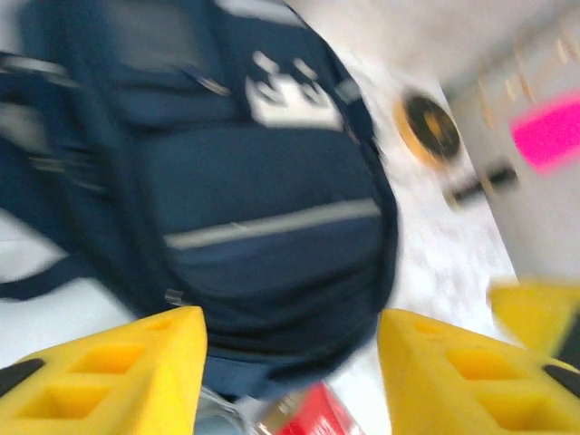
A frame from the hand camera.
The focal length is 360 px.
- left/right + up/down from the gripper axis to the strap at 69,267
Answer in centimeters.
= left by 18, down by 10
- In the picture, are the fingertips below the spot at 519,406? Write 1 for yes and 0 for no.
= 0
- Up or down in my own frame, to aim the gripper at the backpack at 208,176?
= down
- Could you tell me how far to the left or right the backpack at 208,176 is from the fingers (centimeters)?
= left by 7
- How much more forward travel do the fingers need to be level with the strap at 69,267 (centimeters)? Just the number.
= 15
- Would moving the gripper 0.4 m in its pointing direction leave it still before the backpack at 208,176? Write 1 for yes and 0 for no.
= 0
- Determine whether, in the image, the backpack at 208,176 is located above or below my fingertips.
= above
